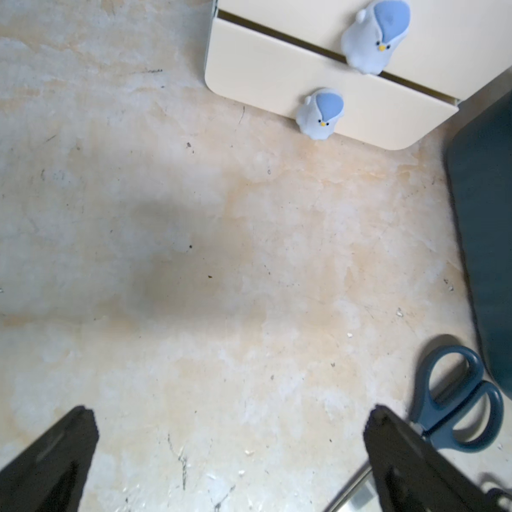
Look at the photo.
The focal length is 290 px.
Question: Operator check: the dark-blue-handled scissors near 455,398 left or right of TCP? Answer in a sentence.
Answer: It's right for the dark-blue-handled scissors near 455,398.

Question: the depth at the dark-blue-handled scissors near 455,398? Tell me briefly.
Answer: About 0.199 m.

